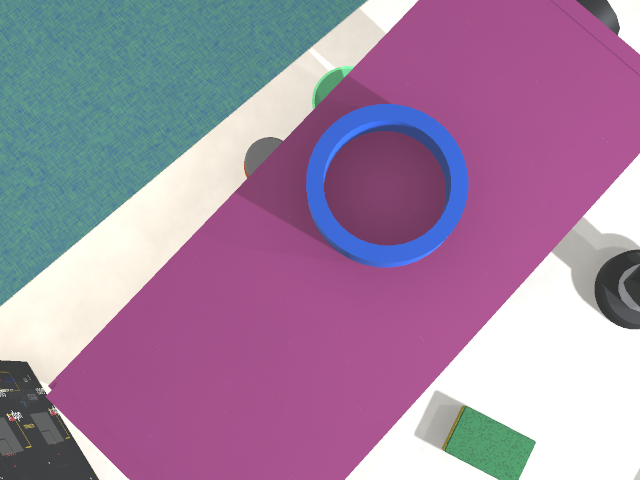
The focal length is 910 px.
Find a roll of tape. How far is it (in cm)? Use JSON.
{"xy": [409, 127], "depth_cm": 55.4}
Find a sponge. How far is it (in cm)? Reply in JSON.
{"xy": [488, 445], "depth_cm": 108.4}
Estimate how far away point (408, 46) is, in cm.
58.0
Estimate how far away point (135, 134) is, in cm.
185.6
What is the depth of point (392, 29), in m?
0.582
